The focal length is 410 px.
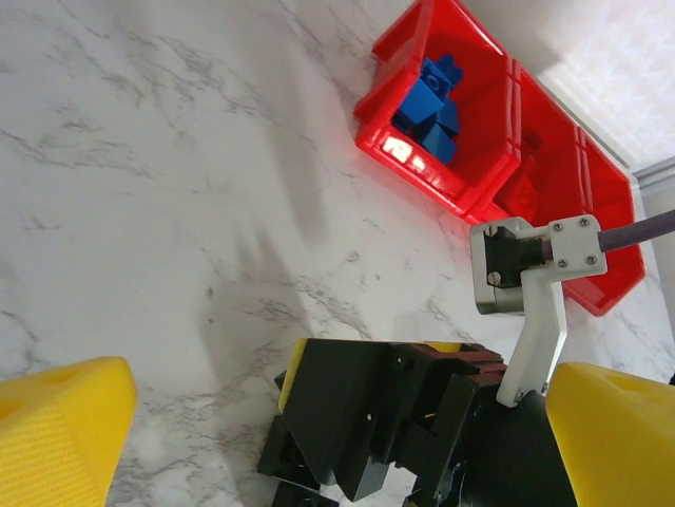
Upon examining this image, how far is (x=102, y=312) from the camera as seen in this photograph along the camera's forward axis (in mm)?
210

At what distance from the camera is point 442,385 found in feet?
0.514

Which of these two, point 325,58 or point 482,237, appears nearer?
point 482,237

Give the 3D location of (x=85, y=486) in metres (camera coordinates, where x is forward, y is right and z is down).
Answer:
(0.078, -0.048, 0.045)

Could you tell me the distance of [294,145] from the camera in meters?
0.318

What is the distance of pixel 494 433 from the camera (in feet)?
0.496

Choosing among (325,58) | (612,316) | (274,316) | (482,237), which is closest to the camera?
(482,237)

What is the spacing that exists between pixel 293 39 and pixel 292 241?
0.610 ft

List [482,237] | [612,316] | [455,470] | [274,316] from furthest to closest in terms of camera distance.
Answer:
1. [612,316]
2. [274,316]
3. [482,237]
4. [455,470]

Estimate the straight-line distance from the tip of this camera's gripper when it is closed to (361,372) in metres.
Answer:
0.065

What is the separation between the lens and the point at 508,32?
0.606 meters

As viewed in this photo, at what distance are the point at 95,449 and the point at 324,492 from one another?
0.200 meters

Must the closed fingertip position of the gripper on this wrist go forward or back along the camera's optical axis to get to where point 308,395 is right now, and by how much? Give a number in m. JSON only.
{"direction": "forward", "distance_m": 0.077}

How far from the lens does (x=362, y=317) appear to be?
30.6 centimetres

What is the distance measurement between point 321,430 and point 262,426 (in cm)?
9.0

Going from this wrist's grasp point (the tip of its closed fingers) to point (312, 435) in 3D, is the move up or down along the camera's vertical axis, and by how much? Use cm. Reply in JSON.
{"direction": "down", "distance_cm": 4.4}

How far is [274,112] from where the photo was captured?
31.6cm

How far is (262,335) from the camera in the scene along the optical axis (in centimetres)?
25.6

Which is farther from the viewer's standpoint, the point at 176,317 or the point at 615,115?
the point at 615,115

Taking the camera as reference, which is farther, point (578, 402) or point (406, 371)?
point (406, 371)

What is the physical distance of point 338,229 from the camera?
0.318m

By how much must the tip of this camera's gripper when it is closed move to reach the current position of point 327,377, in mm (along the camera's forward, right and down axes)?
(72, -4, 21)

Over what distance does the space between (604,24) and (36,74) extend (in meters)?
0.688

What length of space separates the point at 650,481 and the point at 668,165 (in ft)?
3.152

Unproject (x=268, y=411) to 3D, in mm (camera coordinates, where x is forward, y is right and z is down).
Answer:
(244, -40, 95)

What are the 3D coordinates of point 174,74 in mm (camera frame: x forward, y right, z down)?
(275, -108, -119)

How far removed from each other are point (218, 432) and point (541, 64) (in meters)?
0.697
